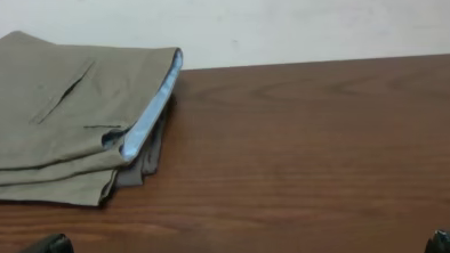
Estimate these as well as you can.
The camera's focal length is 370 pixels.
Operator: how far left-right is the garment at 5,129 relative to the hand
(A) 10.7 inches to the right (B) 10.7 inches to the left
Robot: B
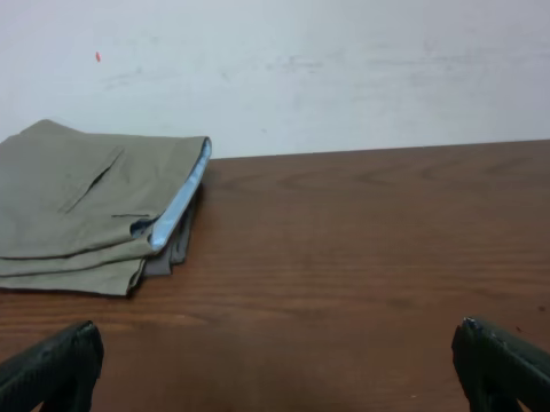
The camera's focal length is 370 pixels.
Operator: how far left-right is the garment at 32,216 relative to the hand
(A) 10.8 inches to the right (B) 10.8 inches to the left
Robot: B
